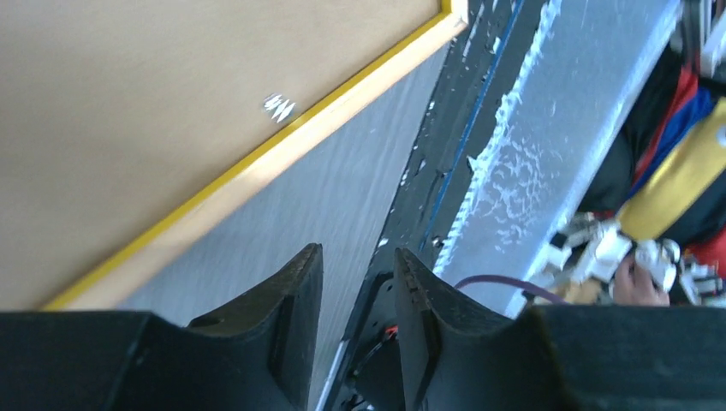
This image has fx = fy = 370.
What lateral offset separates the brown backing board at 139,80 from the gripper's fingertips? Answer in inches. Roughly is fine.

left 3 in

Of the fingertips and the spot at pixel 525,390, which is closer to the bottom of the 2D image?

the spot at pixel 525,390

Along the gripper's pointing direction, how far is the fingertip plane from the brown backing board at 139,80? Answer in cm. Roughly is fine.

4 cm

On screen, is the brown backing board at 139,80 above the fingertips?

yes

